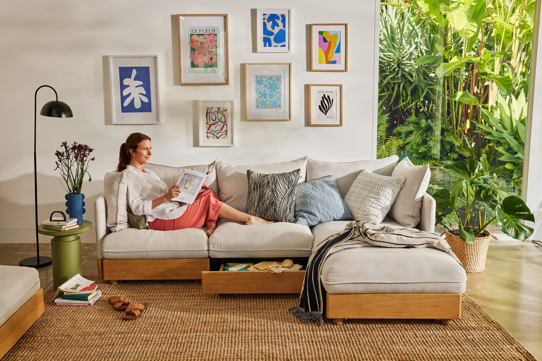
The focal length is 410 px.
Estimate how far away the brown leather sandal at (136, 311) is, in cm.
244.9
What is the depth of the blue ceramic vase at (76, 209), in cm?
304.9
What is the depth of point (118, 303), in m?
2.568
